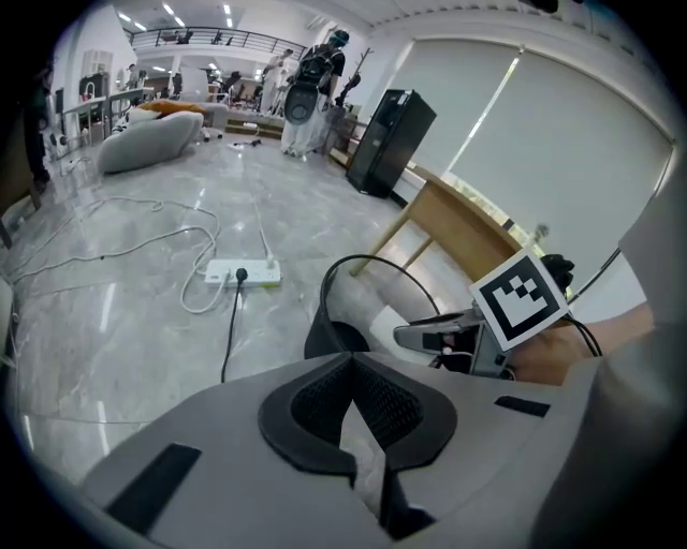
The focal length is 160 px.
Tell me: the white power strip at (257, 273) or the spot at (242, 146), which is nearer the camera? The white power strip at (257, 273), it seems.
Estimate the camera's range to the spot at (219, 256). It's about 45.9 cm away.
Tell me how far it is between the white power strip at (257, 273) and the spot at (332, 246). Estimated: 37.2 cm.
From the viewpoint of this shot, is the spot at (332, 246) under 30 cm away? no
